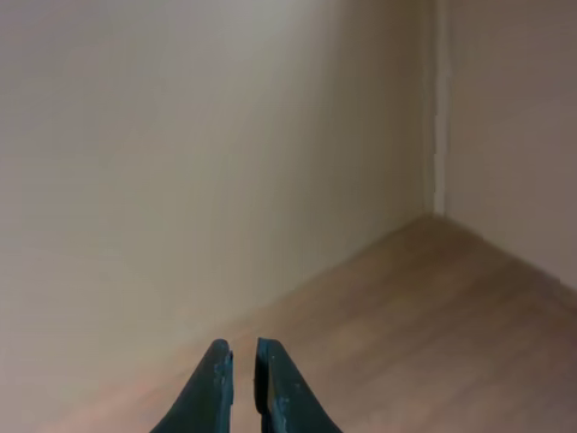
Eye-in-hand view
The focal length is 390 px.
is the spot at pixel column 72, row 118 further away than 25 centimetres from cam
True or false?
True
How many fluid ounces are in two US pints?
32 US fluid ounces.
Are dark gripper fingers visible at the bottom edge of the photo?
Yes, they are.
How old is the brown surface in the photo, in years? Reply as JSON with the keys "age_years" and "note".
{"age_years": null, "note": "The photo can't show how old the surface is."}
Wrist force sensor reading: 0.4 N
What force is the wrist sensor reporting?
The wrist sensor reports a force of 0.4 N.
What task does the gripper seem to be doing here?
No clear task; it isn't visibly handling anything.
